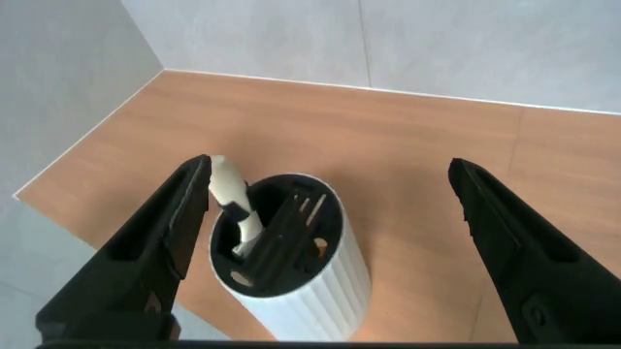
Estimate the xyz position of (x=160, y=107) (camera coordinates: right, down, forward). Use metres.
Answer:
(-0.485, -0.216, 1.032)

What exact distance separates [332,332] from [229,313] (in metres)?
0.205

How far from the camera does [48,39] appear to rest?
2.828ft

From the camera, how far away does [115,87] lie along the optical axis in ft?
3.388

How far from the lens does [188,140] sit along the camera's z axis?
2.831ft

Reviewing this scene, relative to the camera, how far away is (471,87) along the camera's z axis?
2.188 feet

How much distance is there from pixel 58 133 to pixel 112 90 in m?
0.203

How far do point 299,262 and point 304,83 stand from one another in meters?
0.684

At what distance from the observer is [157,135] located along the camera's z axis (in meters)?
0.924

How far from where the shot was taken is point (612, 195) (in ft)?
1.584

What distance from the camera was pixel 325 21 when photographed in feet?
2.326

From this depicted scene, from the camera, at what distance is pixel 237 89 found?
3.190ft

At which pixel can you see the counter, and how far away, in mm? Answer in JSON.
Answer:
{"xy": [438, 136], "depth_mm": 646}

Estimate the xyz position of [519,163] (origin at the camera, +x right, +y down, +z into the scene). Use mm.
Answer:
(374, -17, 560)

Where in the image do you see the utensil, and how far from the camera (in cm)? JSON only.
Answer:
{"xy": [233, 194], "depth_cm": 26.3}

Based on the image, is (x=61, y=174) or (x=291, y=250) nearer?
(x=291, y=250)

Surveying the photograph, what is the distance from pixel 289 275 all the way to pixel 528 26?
57.3cm

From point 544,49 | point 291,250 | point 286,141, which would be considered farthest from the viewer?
point 286,141

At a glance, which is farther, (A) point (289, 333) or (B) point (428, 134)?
(B) point (428, 134)

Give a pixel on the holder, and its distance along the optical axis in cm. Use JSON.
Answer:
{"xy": [310, 281], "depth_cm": 28.4}
